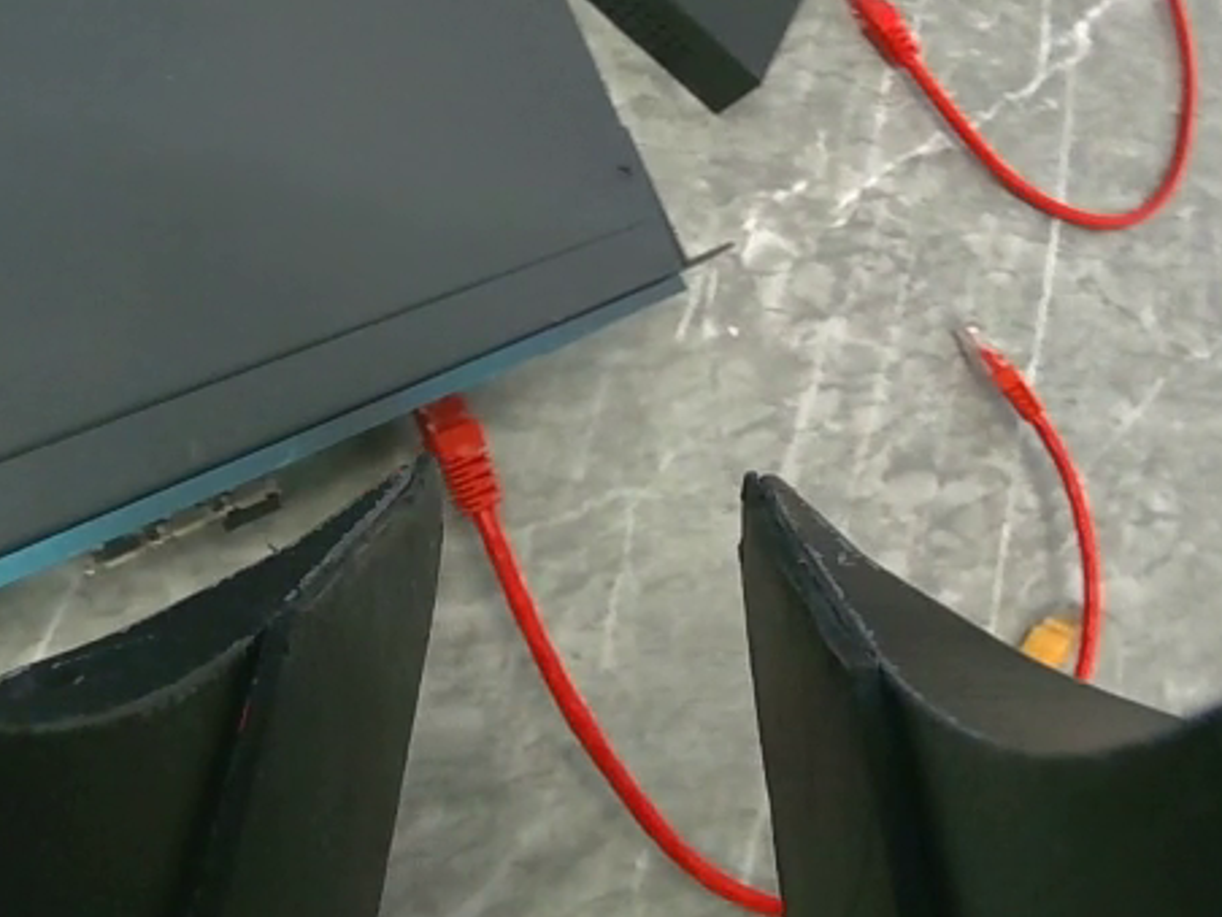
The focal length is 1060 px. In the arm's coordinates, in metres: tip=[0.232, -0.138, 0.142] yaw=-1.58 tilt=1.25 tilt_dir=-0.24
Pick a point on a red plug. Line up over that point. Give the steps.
Red plug: at (460, 447)
Where the gripper would land: (300, 569)
Gap right in the image ≈ 0.030 m
Gap up in the image ≈ 0.029 m
Image right, in the arm's axes = (cos(yaw), sin(yaw)) = (cos(-1.58), sin(-1.58)) = (-0.009, -1.000)
Image up, in the arm's axes = (-sin(yaw), cos(yaw)) = (1.000, -0.009)
Move = gap right · image right + gap up · image up = 0.030 · (-0.009, -1.000) + 0.029 · (1.000, -0.009) = (0.029, -0.030) m
Goal = tip + move = (0.232, -0.138) + (0.029, -0.030) = (0.261, -0.168) m
Distance to move = √(0.029² + (-0.030)²) = 0.042 m
Lined up before the move (within 0.02 m)? 0.042 ≥ 0.02, so no
